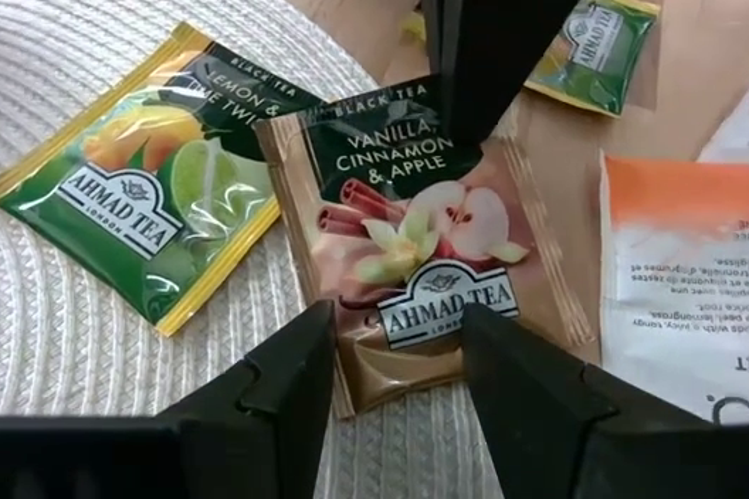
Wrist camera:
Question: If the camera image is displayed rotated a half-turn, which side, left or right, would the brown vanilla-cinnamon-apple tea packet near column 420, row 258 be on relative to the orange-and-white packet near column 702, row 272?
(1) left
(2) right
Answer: (2) right

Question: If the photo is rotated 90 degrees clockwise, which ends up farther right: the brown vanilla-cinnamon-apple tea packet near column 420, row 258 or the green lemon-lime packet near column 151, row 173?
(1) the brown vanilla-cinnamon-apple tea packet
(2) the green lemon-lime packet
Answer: (2) the green lemon-lime packet

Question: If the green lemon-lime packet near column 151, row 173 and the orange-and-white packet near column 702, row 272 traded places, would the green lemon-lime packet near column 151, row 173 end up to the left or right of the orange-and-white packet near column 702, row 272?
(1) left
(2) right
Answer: (2) right

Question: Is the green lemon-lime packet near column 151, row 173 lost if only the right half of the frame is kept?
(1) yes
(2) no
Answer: (1) yes

